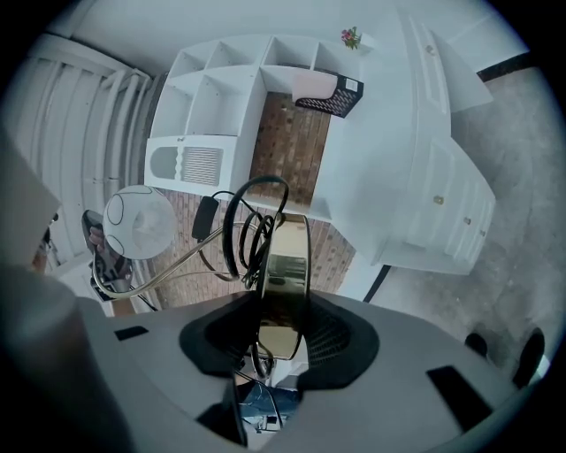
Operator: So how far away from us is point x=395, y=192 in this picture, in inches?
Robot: Looking through the camera, point x=395, y=192 is about 9.8 inches away.
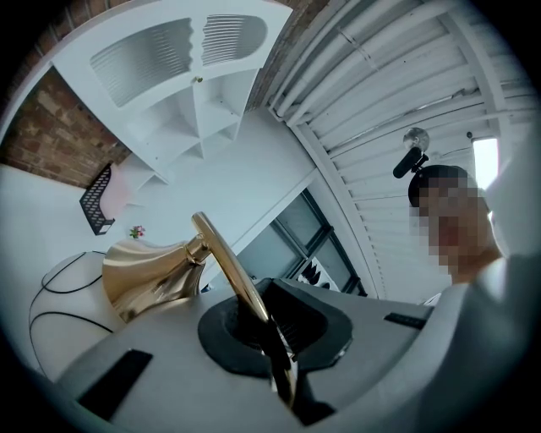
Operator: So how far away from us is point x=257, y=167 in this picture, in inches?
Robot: Looking through the camera, point x=257, y=167 is about 49.7 inches away.
